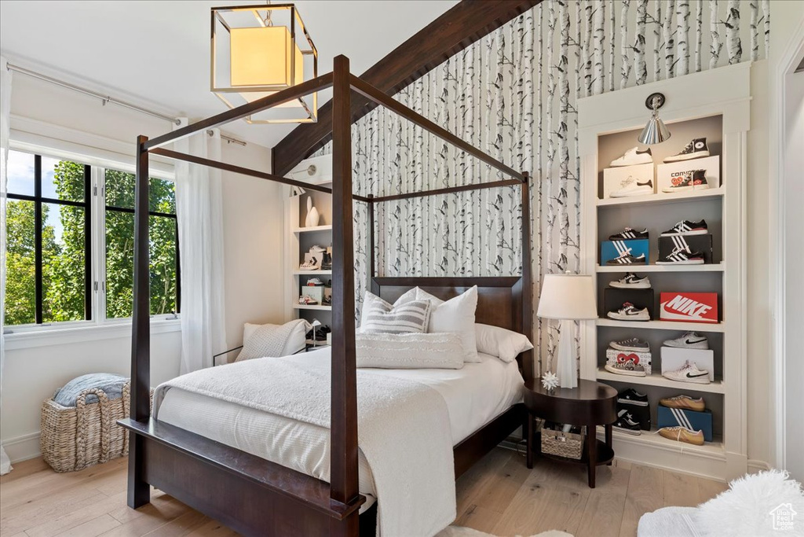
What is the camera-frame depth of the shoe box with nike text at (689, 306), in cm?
270.5
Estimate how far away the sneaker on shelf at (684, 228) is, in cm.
269.7
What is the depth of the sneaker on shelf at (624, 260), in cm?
286.1
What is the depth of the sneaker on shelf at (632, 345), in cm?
287.3
